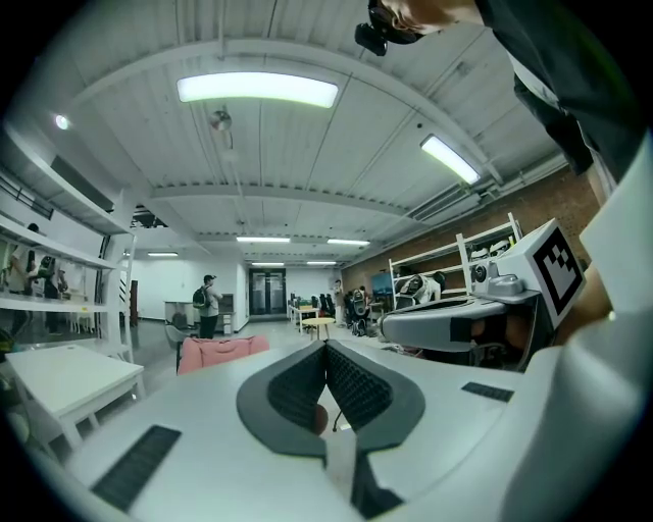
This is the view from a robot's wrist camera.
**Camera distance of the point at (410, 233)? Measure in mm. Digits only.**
4204

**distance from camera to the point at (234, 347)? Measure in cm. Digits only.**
99.7

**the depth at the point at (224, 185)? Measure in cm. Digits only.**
210.9

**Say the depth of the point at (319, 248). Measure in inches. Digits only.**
222.2

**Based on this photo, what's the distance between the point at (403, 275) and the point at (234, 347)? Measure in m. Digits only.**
3.981

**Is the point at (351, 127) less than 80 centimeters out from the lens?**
No

